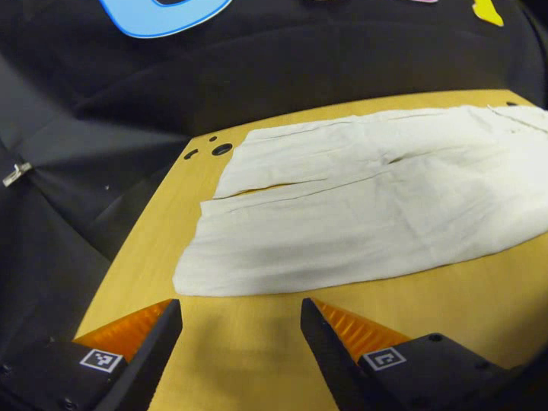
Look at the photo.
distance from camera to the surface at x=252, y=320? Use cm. 23.5 cm
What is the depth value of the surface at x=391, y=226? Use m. 0.276 m
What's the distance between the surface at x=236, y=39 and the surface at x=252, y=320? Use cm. 55.7 cm
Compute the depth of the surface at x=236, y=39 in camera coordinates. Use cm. 39.5 cm
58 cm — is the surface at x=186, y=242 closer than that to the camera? yep
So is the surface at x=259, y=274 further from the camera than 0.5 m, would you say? nope
